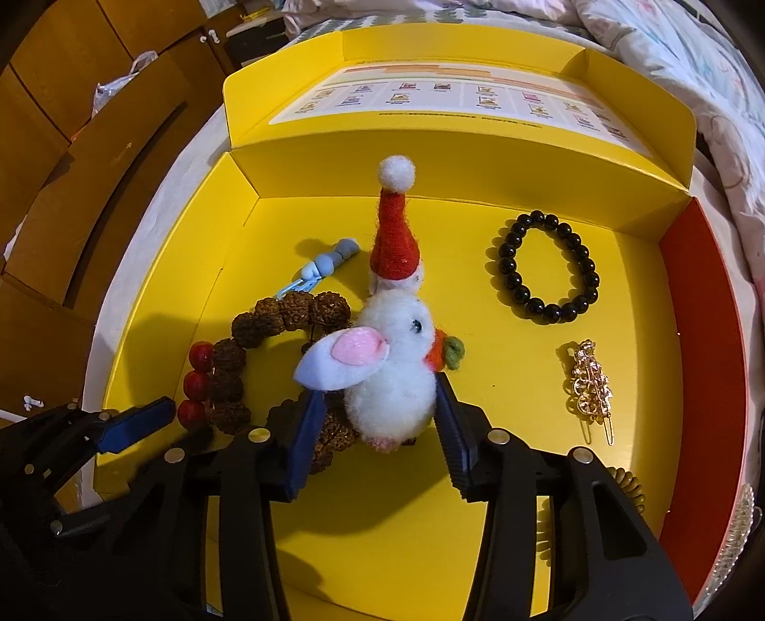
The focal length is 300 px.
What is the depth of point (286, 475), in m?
0.066
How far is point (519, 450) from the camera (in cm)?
6.7
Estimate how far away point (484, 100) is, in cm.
15.9
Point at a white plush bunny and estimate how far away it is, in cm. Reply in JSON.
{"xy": [376, 358], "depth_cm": 9.7}
